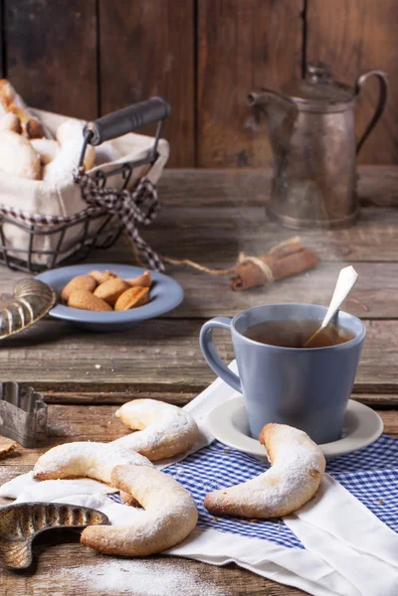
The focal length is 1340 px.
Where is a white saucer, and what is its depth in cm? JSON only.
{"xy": [241, 439], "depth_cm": 103.5}
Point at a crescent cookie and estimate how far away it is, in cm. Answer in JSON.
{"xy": [85, 461], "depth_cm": 100.5}
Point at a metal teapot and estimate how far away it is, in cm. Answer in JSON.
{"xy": [314, 147], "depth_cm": 168.3}
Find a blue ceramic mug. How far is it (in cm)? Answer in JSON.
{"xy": [290, 372], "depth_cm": 101.6}
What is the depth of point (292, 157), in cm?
169.8
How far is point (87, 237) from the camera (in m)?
1.532
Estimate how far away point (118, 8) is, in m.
2.044
